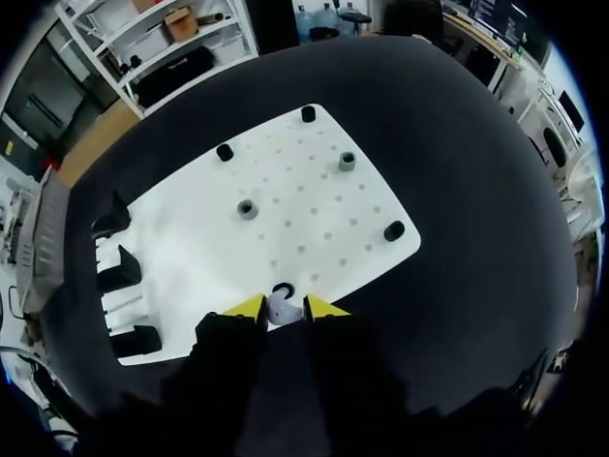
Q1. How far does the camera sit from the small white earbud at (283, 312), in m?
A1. 0.094 metres

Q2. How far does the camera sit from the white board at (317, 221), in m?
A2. 0.138 metres

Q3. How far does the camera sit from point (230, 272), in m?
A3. 0.132 metres

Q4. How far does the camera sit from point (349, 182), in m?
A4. 0.145 metres

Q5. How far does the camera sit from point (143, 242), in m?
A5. 0.144 metres

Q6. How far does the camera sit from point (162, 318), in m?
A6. 0.123 metres

